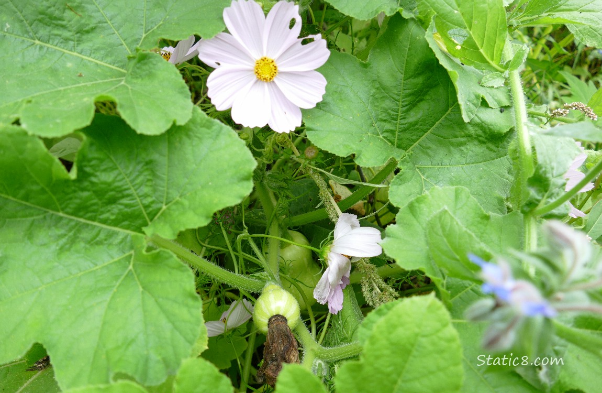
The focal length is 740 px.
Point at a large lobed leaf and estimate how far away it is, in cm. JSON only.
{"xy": [411, 120], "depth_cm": 43.7}
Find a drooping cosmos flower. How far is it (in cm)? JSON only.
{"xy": [341, 256], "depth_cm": 42.3}
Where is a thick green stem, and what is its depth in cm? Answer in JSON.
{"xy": [522, 149], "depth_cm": 40.6}
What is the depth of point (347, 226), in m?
0.429
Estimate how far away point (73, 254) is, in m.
0.371
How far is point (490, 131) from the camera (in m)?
0.434
